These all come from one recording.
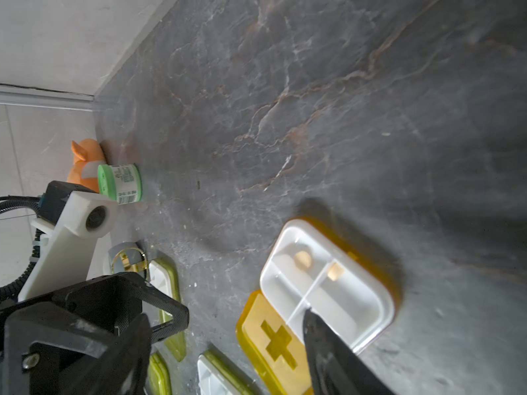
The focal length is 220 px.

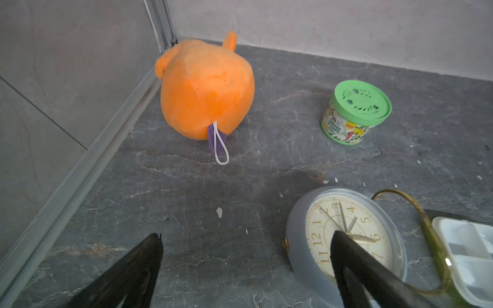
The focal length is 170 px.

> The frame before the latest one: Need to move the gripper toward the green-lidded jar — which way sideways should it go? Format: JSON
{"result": "left"}
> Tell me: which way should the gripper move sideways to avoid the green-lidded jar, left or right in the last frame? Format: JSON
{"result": "left"}
